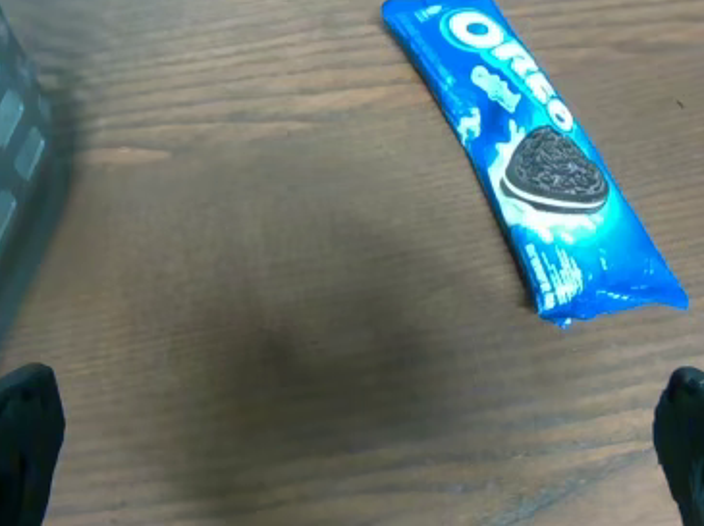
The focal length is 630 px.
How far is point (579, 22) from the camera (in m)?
0.35
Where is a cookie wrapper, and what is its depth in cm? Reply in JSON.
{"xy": [595, 272], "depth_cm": 24.1}
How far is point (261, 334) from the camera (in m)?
0.26
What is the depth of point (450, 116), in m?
0.30
